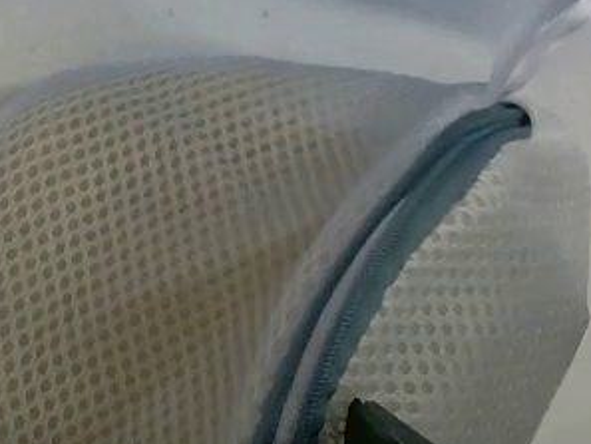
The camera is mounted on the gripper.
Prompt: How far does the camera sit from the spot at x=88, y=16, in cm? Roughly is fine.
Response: roughly 26cm

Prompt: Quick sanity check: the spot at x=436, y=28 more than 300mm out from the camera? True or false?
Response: true

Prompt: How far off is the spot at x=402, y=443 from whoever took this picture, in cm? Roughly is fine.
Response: roughly 12cm

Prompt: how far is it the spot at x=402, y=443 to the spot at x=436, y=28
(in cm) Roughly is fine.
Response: roughly 30cm

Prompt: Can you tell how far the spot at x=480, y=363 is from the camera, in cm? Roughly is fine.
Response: roughly 16cm

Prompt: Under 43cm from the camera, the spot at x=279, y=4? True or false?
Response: true

